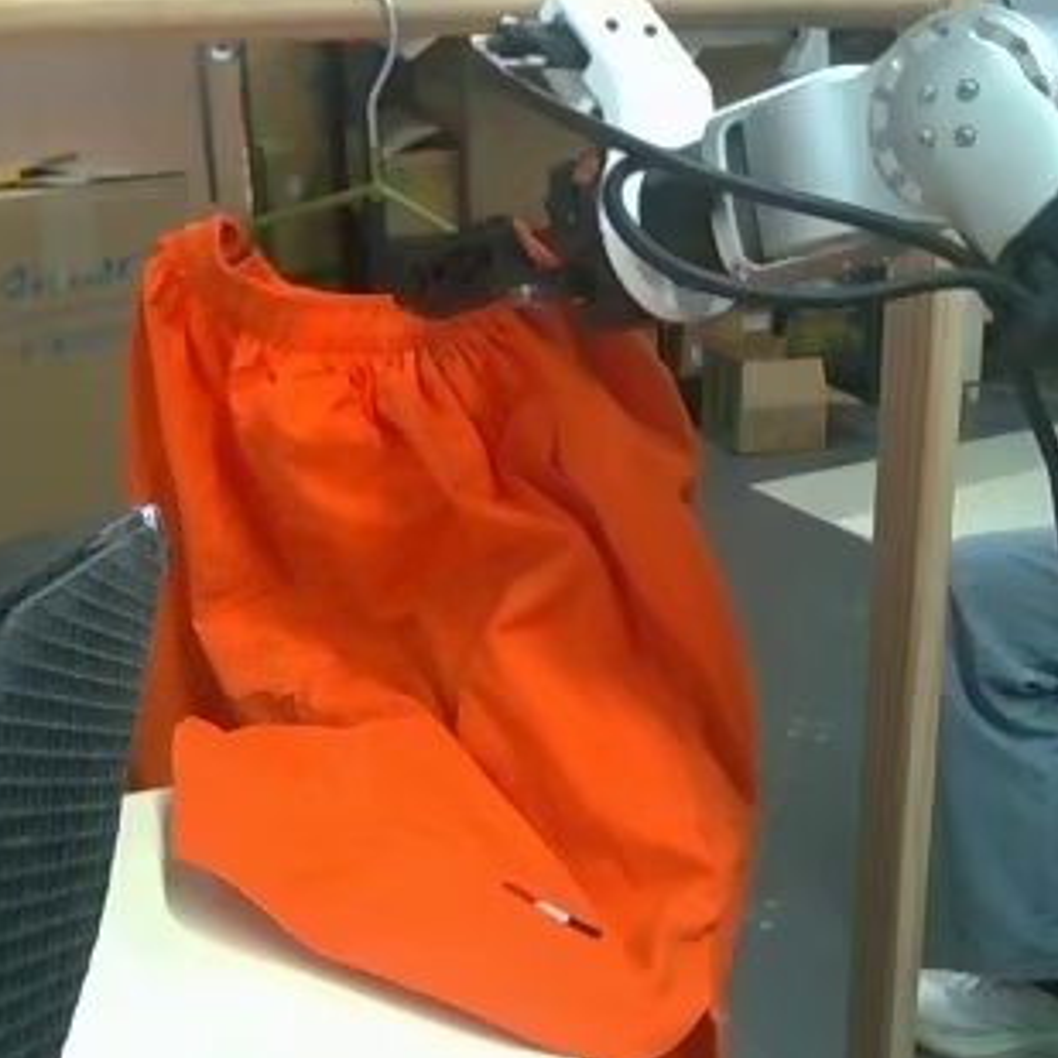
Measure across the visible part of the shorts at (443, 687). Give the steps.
Actual size ≈ 26.9 cm
Opposite edges: (443, 237), (443, 1004)
Size in pixels = 1004 - 237 = 767 px
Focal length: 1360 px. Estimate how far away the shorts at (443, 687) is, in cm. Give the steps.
Depth = focal length × actual size / size in pixels = 1360 × 26.9 / 767 = 47.7 cm
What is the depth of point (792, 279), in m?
0.41
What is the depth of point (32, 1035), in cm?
7.7
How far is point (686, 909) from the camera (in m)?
0.45
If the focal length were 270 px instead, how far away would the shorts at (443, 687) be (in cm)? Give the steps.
Depth = focal length × actual size / size in pixels = 270 × 26.9 / 767 = 9.5 cm
